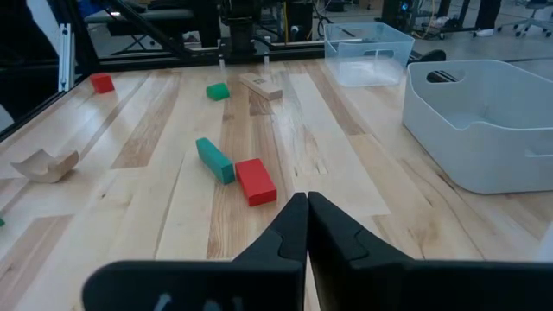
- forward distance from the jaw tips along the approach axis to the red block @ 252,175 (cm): 18.2
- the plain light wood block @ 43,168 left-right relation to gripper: left
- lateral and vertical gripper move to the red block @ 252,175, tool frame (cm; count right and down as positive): -4.0, 7.1
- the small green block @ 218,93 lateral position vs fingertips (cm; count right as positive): -12.4
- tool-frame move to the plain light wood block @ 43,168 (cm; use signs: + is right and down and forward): -28.6, 6.9, 19.7
